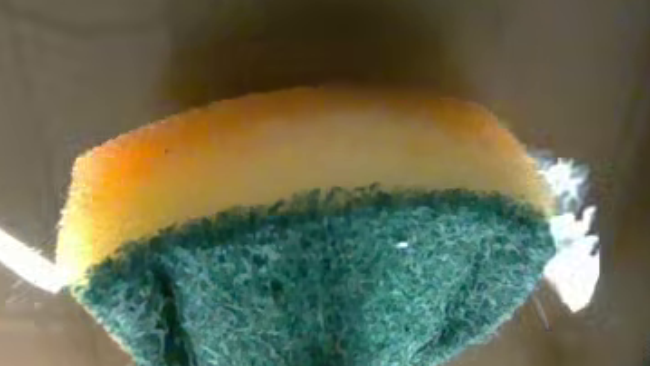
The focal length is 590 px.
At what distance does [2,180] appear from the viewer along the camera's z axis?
95 mm

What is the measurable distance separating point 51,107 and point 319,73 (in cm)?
4.1

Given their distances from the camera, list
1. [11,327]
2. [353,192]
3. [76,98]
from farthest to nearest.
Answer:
[11,327] → [76,98] → [353,192]

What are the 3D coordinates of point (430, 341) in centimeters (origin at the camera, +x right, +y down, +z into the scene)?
(1.4, 2.1, 7.6)

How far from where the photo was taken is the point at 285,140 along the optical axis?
6.7cm

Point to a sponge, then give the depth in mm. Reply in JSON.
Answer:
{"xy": [308, 267], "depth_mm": 65}

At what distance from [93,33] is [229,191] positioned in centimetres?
3.6

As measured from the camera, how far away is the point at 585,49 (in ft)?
0.26

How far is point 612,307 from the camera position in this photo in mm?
103

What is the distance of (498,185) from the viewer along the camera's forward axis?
0.07m

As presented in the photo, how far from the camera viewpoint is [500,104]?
0.09m

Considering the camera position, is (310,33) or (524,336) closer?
(310,33)

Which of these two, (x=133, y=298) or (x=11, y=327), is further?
(x=11, y=327)

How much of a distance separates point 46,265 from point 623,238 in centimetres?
9.9

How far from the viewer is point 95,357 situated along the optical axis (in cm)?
11.5

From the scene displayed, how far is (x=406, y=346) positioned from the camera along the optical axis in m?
0.07

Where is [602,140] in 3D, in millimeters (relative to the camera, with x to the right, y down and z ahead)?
(41, -6, 87)
